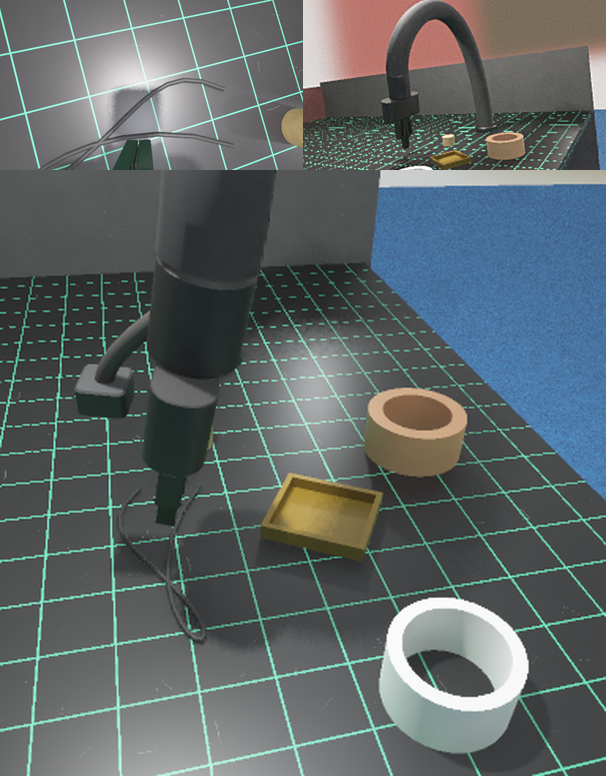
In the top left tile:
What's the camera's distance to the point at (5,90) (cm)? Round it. 14cm
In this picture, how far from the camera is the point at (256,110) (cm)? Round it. 16cm
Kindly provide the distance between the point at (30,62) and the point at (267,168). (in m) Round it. 0.26m
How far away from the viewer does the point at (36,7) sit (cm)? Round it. 15cm
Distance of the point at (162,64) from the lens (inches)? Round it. 6in
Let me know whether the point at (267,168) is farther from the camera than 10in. no
